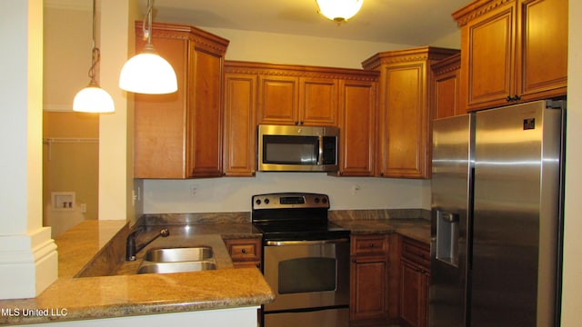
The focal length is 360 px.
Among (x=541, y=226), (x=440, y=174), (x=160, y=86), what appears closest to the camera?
(x=160, y=86)

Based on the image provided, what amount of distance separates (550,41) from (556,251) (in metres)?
1.00

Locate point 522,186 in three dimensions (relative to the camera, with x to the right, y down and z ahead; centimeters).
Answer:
(110, 11, 171)

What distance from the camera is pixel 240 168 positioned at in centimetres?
313

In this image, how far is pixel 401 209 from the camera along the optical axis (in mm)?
3805

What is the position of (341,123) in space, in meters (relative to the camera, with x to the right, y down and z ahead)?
(0.47, -0.38, 3.33)

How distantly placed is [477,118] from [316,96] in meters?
1.56

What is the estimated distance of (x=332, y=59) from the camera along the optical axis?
3607mm

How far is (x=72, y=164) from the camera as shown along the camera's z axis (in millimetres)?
3998

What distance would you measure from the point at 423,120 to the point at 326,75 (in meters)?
0.96

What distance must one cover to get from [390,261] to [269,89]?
1848 mm

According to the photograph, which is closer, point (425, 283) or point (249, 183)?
point (425, 283)

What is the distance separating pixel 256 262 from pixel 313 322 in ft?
2.26

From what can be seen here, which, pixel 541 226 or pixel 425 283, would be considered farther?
pixel 425 283

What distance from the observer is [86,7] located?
279cm

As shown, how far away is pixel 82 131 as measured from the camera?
402 centimetres

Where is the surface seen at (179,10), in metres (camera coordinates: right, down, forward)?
(-0.92, -1.26, 2.94)

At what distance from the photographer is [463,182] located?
210 cm

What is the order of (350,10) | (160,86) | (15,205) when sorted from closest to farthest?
(15,205) < (160,86) < (350,10)

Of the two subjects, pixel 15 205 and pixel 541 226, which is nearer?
pixel 15 205

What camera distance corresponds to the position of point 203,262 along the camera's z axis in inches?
81.7

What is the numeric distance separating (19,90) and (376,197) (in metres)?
3.24

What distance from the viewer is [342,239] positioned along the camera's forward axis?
9.96 ft
